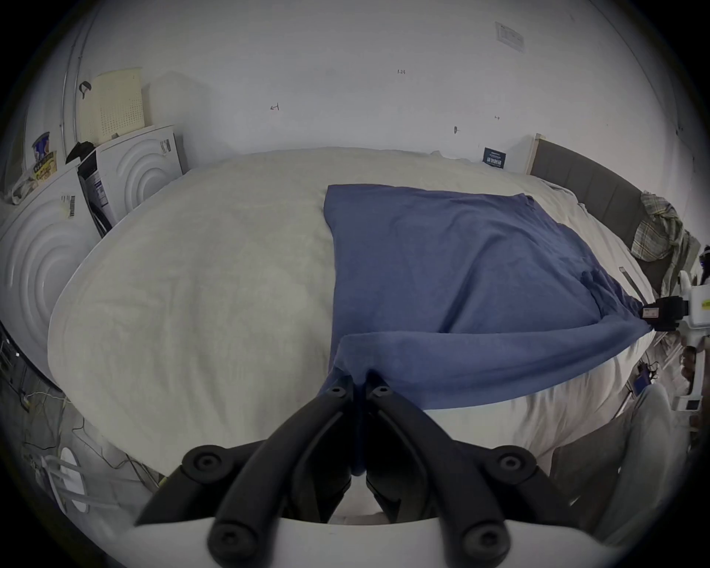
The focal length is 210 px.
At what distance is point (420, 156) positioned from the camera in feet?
2.48

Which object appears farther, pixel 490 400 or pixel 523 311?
pixel 523 311

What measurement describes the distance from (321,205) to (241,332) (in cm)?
25.6

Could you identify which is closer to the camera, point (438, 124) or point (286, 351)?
point (286, 351)

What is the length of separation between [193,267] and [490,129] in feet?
4.91

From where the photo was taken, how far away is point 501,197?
396mm

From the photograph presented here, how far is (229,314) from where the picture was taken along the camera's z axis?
18.3 cm

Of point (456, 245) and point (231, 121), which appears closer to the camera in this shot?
point (456, 245)

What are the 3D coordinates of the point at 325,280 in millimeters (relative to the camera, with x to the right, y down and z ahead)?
(-31, -4, 220)

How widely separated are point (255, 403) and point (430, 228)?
29.0 centimetres

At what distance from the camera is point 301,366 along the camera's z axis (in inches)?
6.05

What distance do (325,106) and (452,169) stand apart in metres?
0.72

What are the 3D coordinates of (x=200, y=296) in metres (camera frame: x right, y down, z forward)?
(-0.174, 0.014, 0.195)

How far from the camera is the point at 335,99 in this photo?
0.79 meters

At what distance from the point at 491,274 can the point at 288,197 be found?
14.45 inches

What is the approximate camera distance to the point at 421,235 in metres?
0.27

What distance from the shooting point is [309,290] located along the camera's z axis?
209mm

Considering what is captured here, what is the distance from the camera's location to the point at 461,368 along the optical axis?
0.438ft

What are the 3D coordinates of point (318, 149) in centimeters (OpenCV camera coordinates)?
(-16.9, -61.5, 82.4)

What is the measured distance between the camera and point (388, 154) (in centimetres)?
75.0

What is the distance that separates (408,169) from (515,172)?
104.8 centimetres

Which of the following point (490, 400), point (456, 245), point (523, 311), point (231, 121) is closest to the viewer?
point (490, 400)

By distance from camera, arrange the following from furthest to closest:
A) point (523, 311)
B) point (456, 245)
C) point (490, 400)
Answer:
1. point (456, 245)
2. point (523, 311)
3. point (490, 400)
